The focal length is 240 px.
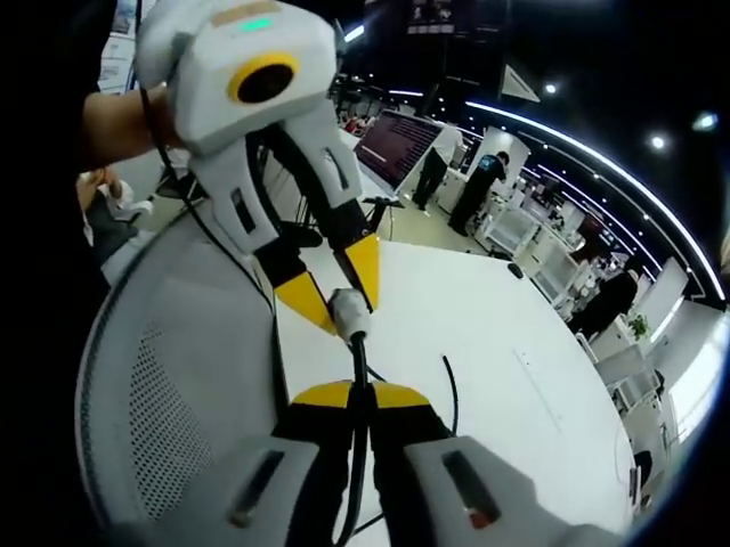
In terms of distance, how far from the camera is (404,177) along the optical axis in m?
0.585

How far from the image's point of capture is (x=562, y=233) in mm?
4395

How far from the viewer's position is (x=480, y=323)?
1.909 feet

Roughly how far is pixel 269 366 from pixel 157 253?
0.235m

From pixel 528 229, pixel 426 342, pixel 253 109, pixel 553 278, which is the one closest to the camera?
pixel 253 109

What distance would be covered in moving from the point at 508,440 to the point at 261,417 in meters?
0.435

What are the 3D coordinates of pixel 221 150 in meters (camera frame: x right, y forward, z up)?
(-0.072, 0.094, 0.063)

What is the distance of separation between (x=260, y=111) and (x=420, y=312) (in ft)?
1.660

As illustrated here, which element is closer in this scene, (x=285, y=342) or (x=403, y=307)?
(x=285, y=342)

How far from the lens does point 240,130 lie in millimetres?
86

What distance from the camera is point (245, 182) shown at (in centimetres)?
10.4

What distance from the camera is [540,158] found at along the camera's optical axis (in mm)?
4399

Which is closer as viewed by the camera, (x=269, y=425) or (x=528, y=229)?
(x=269, y=425)

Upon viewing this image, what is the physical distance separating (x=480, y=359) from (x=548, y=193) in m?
3.489

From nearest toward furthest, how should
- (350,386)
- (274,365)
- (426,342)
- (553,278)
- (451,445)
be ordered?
(451,445)
(350,386)
(274,365)
(426,342)
(553,278)

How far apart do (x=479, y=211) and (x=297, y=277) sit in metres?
3.960

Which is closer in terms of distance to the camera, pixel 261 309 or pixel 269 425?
pixel 269 425

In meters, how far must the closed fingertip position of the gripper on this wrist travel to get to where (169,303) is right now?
0.164

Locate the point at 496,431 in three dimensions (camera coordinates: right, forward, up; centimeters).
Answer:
(25.0, 33.4, -29.4)

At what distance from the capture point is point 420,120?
582 millimetres

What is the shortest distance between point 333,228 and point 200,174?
0.259 ft

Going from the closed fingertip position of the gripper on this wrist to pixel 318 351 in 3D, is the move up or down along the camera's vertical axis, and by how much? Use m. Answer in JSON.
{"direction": "down", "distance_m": 0.059}

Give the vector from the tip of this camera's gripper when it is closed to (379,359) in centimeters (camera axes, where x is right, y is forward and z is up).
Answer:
(2.1, 27.0, -8.2)

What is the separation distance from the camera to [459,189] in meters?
3.796

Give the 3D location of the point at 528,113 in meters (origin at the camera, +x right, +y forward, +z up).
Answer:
(3.200, 3.045, 3.169)

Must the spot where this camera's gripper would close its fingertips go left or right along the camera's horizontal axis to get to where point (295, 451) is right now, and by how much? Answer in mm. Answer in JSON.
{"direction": "left", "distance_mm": 22}

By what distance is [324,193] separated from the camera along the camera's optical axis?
12.3 centimetres
